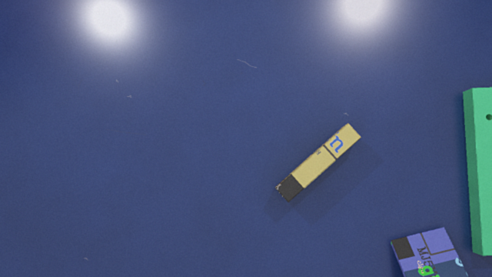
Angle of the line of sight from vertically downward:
5°
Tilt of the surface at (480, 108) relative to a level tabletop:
0°
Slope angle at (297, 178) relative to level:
0°
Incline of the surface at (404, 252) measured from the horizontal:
32°
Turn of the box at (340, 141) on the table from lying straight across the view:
41°
